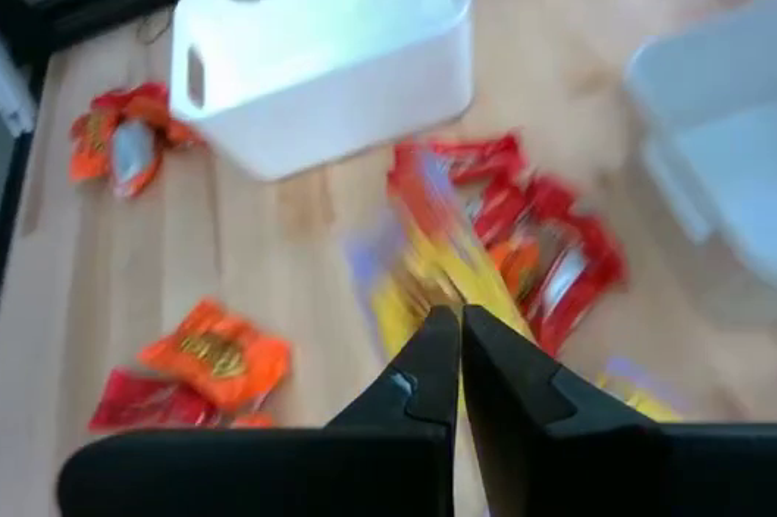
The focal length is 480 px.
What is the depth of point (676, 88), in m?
0.261
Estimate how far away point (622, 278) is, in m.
0.258
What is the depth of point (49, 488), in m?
0.287
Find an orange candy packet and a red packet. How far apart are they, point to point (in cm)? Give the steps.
Orange candy packet: at (229, 360), depth ≈ 27.5 cm
Red packet: at (146, 401), depth ≈ 27.8 cm
Offset in the image plane ≈ 5.7 cm
Depth offset = 27.8 − 27.5 = 0.3 cm
Distance = √(offset in the image plane² + depth offset²) = √(5.7² + 0.3²) = 5.7 cm
